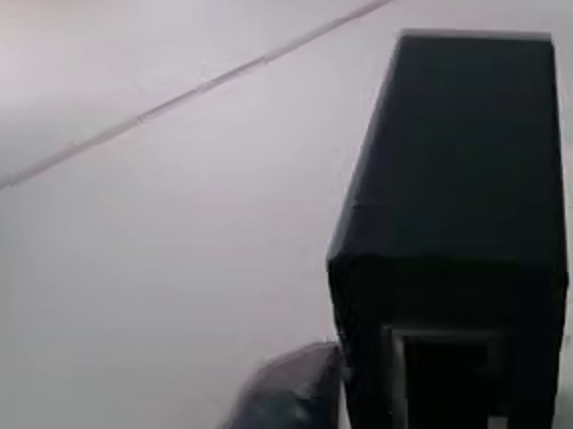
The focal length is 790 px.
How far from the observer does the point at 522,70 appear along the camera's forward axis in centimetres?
11.0

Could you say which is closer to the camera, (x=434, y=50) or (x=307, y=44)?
(x=434, y=50)

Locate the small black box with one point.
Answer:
(452, 304)

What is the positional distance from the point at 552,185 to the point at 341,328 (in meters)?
0.028

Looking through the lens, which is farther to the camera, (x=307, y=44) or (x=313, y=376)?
(x=307, y=44)

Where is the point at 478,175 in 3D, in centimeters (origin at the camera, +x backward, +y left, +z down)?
(-8.8, -2.2, -0.4)

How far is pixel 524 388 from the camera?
0.078 m

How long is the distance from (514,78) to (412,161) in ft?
0.087

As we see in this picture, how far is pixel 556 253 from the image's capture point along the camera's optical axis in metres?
0.074

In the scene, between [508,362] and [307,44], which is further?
[307,44]

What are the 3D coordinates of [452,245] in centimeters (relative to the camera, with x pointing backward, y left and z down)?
(-7.6, -1.6, 0.3)

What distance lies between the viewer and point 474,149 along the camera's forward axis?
0.305ft

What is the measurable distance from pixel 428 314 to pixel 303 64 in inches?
6.85

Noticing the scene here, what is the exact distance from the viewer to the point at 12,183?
8.47 inches

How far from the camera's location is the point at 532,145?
0.306 ft

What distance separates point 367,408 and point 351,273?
0.018 metres

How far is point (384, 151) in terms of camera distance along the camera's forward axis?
0.094 metres

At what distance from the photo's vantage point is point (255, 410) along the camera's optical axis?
7.9cm
